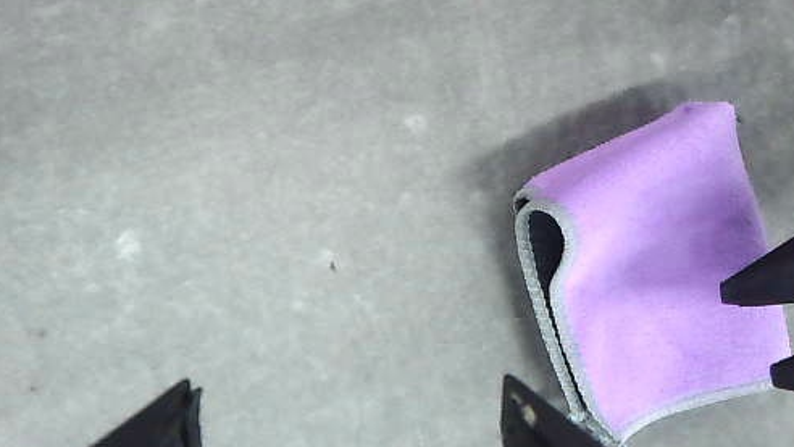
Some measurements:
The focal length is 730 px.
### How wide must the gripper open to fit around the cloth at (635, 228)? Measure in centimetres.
11.4 centimetres

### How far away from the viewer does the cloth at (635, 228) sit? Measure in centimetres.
33.0 centimetres

